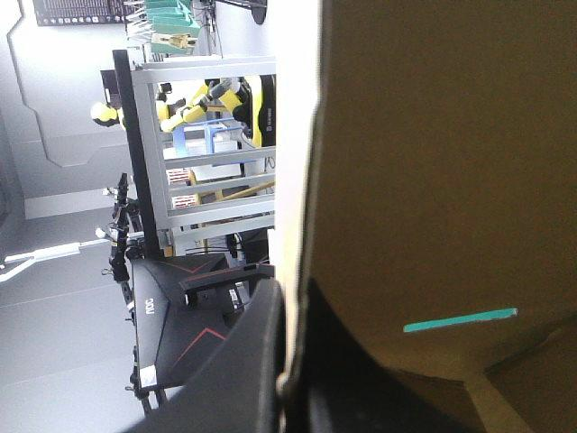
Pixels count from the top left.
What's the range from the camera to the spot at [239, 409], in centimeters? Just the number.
6.3

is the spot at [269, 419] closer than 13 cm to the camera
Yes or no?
yes

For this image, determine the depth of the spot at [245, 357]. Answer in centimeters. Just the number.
7.9

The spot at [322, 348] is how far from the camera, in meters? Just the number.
0.082

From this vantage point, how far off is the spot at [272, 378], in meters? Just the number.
0.075

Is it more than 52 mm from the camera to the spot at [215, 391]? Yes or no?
yes

